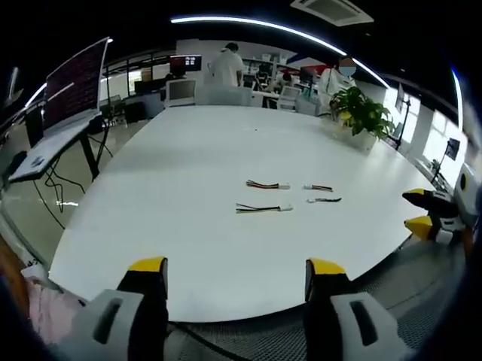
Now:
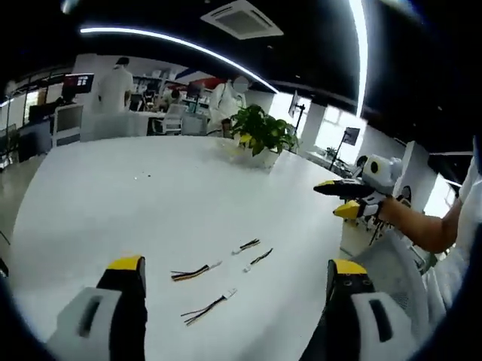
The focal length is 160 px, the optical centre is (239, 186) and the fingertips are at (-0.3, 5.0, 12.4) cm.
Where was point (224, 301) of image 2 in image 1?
[277, 210]
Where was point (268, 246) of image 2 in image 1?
[338, 195]
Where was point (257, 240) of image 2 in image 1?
[330, 188]
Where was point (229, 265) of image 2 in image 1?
[296, 192]
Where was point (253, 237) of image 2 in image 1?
[327, 185]
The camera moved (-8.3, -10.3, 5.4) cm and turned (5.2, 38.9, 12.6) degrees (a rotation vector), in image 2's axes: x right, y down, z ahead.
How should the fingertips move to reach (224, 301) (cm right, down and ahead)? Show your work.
Match in image 1: (277, 210)
Lens distortion: too large to triangulate
Depth by eye: about 19.7 cm
Right of the camera: about -2.4 cm
Down from the camera: about 17.5 cm
From the fingertips = (right, down, depth) - fingertips = (-2.4, 17.5, 19.7) - (-0.3, 5.0, 12.4) = (-2.1, 12.5, 7.3) cm
Is that point where the fingertips would close? no
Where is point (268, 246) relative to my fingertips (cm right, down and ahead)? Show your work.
Match in image 1: (338, 195)
Lens distortion: too large to triangulate
Depth by eye: about 34.0 cm
Right of the camera: about 6.6 cm
Down from the camera: about 13.5 cm
From the fingertips = (right, down, depth) - fingertips = (6.6, 13.5, 34.0) - (-0.3, 5.0, 12.4) = (6.9, 8.5, 21.6) cm
Is that point where the fingertips would close? no
